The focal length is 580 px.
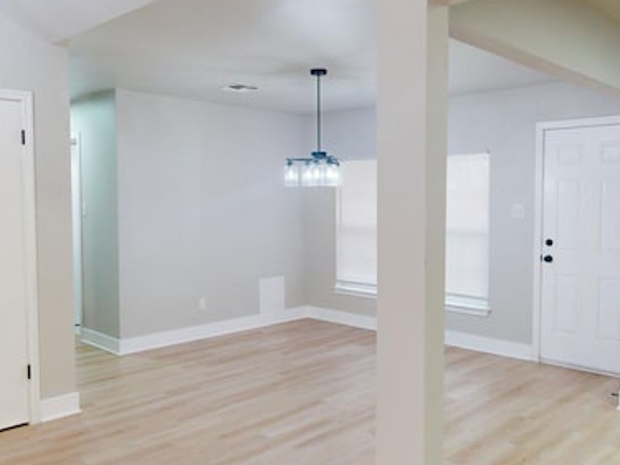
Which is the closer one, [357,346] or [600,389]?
[600,389]

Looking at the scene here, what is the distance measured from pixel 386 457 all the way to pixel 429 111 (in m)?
1.25

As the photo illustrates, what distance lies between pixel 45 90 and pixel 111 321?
8.54ft

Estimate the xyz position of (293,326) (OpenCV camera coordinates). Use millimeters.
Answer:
(-195, 1111, 6817)

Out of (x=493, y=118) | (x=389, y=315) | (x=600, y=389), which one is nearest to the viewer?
(x=389, y=315)

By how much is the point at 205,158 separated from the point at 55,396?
3.07 meters

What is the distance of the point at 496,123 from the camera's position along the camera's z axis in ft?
18.1

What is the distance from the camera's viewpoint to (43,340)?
3.89 metres

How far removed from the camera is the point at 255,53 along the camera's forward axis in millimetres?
4109

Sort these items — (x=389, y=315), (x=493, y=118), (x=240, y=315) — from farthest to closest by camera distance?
1. (x=240, y=315)
2. (x=493, y=118)
3. (x=389, y=315)

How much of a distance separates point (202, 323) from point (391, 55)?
4732 mm

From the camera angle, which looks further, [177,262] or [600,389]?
[177,262]

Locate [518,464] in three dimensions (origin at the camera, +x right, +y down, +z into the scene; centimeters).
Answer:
(117, 130, 324)

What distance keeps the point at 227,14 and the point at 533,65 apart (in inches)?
66.8

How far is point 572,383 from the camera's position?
15.4ft

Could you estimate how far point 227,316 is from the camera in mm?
6480

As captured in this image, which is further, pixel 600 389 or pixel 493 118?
pixel 493 118

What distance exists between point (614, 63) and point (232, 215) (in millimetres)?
4190

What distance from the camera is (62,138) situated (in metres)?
3.93

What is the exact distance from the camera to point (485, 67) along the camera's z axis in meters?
4.47

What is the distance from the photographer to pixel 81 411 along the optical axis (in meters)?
4.06

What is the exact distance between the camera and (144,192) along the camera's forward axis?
5745 mm

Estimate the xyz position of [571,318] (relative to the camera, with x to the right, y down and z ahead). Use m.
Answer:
(2.32, 0.76, 5.12)
